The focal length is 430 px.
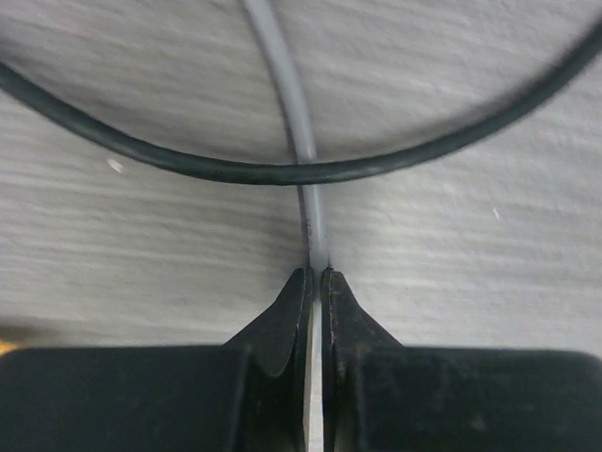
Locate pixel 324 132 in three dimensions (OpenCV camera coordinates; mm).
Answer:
(8, -29, 134)

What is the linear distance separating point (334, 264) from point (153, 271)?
0.198ft

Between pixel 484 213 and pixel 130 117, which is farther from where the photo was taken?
pixel 484 213

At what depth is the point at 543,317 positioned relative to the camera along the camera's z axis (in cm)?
17.5

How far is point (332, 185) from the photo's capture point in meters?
0.140

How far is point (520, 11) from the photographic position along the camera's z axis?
0.128m

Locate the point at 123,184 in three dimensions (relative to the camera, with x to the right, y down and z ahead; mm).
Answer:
(-53, -12, 131)

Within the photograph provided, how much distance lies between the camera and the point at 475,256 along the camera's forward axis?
15.9cm

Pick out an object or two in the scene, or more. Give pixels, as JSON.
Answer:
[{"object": "black cable", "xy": [199, 166]}, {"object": "thin grey cable", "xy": [297, 118]}]

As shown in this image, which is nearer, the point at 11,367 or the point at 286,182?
the point at 11,367

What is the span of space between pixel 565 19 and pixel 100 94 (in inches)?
5.61

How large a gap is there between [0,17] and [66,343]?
0.332 feet

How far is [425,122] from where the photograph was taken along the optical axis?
137mm

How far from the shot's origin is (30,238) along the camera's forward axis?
133 mm

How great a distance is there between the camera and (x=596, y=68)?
0.138 metres

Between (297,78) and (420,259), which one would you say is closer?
(297,78)

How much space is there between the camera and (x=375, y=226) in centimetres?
14.8

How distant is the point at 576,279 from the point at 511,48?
99mm
